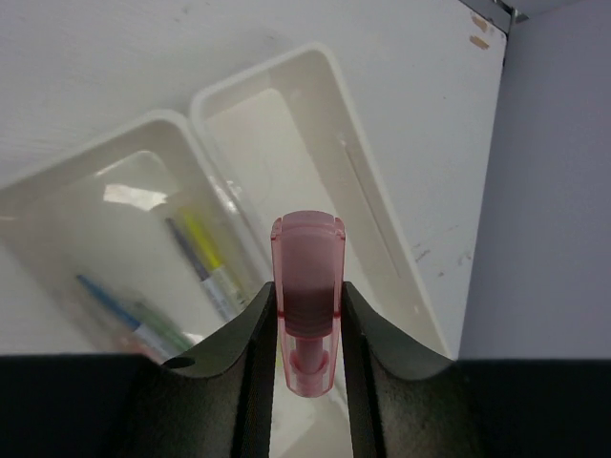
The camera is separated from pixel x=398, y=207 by 344 millimetres.
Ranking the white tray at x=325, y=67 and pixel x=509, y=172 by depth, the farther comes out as pixel x=509, y=172.
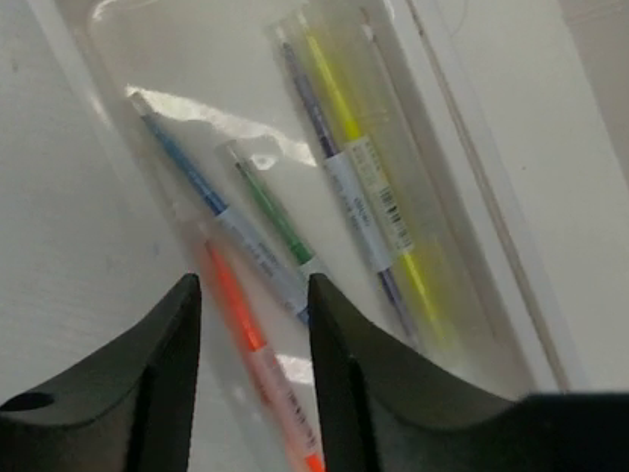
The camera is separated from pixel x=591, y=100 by 254 millimetres.
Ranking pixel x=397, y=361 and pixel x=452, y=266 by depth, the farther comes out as pixel x=452, y=266.
